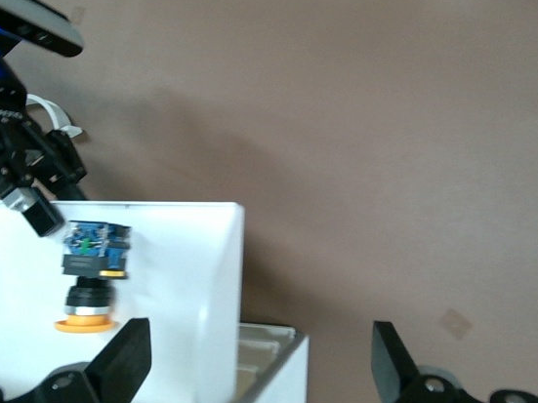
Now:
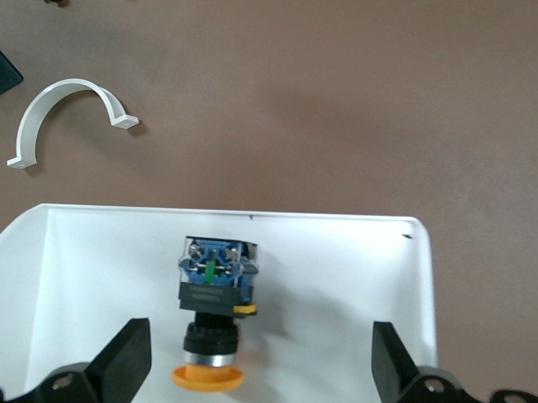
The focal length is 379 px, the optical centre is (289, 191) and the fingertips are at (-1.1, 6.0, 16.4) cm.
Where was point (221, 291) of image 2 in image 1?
[92, 259]
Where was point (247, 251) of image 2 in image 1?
[116, 231]
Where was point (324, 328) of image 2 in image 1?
[177, 288]
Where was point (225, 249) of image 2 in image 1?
[96, 229]
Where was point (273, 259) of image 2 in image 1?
[143, 237]
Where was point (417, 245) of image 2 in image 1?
[237, 224]
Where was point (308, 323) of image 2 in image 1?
[165, 284]
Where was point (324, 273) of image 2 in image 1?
[178, 247]
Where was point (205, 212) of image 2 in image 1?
[94, 203]
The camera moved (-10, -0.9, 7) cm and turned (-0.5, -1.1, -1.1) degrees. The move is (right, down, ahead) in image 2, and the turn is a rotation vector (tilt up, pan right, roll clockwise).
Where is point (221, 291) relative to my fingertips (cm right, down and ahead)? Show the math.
In image 1: (92, 259)
Lens distortion: small
Without the rotation = (92, 259) rotated by (0.5, 1.1, 1.1) degrees = (100, 251)
Disparity in x = 100 - 221 = -121 px
Pixels from centre = 100 - 289 = -189 px
Depth = (focal length · move right - pixels from centre · move ahead) / disparity = (379 · (-10) - (-189) · 7) / (-121) = (-3790 - (-1323)) / (-121) = -2467 / (-121) = 20.4 cm
Right of the camera = (x - centre x) · depth / focal length = (221 - 289) · 20.4 / 379 = -3.7 cm
Down from the camera = (y - centre y) · depth / focal length = (291 - 191) · 20.4 / 379 = 5.4 cm
Offset = (right, down, depth) - fingertips = (-3.7, 5.4, 20.4) - (-1.1, 6.0, 16.4) = (-2.6, -0.6, 4.0) cm
Between the fingers? no
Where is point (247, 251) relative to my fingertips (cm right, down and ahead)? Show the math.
In image 1: (116, 231)
Lens distortion: small
Without the rotation = (116, 231) rotated by (0.5, 1.1, 1.1) degrees = (124, 224)
Disparity in x = 124 - 247 = -123 px
Pixels from centre = 124 - 289 = -165 px
Depth = (focal length · move right - pixels from centre · move ahead) / disparity = (379 · (-10) - (-165) · 7) / (-123) = (-3790 - (-1155)) / (-123) = -2635 / (-123) = 21.4 cm
Right of the camera = (x - centre x) · depth / focal length = (247 - 289) · 21.4 / 379 = -2.4 cm
Down from the camera = (y - centre y) · depth / focal length = (251 - 191) · 21.4 / 379 = 3.4 cm
Offset = (right, down, depth) - fingertips = (-2.4, 3.4, 21.4) - (-1.1, 6.0, 16.4) = (-1.3, -2.6, 5.0) cm
Between the fingers? no
